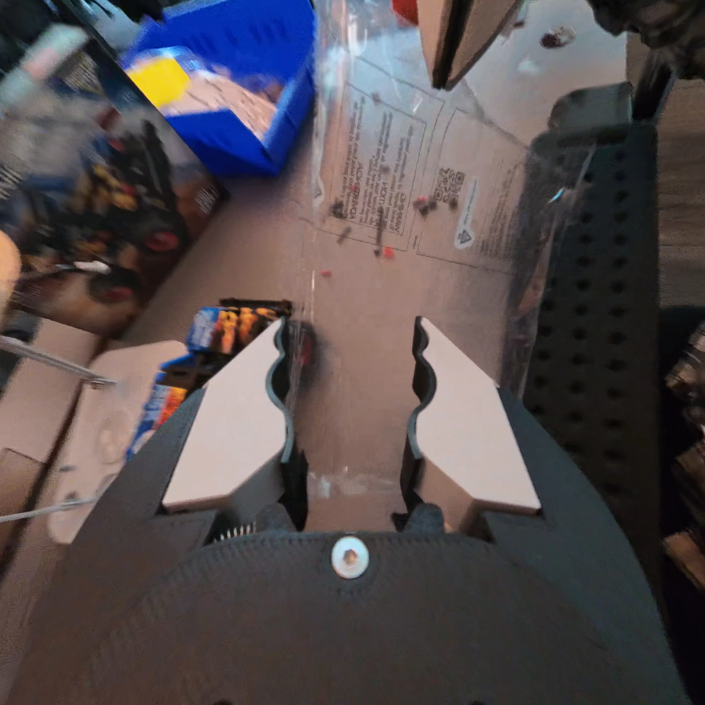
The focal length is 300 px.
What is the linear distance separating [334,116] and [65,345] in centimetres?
53.5

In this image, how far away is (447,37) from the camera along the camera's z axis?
98 millimetres

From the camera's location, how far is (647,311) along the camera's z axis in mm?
220

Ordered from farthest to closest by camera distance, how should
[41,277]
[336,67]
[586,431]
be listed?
[41,277], [586,431], [336,67]

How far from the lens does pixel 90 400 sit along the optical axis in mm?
385

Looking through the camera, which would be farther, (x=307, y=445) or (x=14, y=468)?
(x=14, y=468)

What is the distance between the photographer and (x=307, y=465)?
26.8cm

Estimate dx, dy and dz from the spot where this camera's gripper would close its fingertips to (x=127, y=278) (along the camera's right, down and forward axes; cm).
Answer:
(-28.8, -8.0, 22.6)

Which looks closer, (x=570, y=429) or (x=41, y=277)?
(x=570, y=429)

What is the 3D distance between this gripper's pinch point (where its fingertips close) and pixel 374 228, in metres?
0.05

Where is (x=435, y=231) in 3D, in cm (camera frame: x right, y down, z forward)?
(4.7, -6.8, 16.8)

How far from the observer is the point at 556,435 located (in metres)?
0.21

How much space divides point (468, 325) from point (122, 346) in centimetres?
44.3

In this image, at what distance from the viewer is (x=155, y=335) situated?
15.48 inches

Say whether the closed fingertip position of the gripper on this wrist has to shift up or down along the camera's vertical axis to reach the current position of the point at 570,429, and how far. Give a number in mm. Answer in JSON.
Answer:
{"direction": "down", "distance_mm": 71}

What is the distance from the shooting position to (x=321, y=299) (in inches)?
8.83

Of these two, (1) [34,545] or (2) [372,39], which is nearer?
(2) [372,39]

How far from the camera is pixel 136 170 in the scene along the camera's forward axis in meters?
0.33

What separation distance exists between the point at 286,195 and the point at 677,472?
50.0 centimetres

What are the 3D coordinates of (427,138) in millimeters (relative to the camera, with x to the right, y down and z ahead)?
(36, -103, 143)

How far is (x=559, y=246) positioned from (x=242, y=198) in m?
0.40

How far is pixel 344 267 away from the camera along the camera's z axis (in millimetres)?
183

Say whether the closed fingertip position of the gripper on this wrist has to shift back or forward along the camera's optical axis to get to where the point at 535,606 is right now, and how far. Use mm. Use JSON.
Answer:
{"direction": "back", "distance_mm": 108}

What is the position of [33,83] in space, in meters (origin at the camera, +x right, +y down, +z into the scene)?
(-0.274, -0.230, 0.253)

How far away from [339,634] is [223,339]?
233 millimetres

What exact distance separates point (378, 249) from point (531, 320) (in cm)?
15.4

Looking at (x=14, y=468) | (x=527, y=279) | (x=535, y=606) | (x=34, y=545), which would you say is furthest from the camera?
(x=14, y=468)
